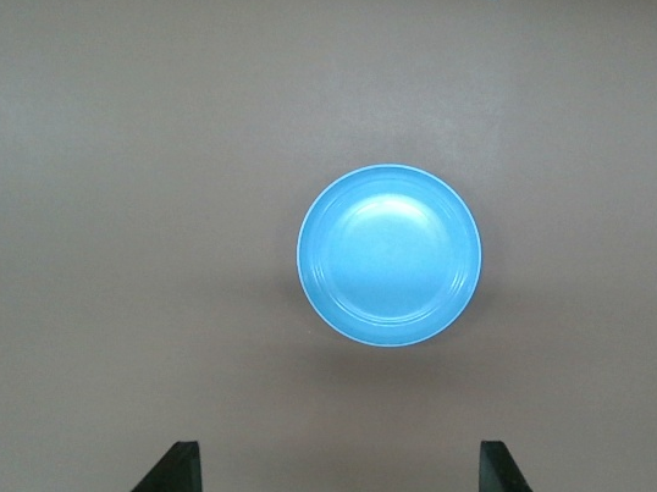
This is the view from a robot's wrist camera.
The blue plate at (x=387, y=246) is approximately 7.8 in in width.
In camera coordinates, the blue plate at (x=387, y=246) has a depth of 20.7 in.
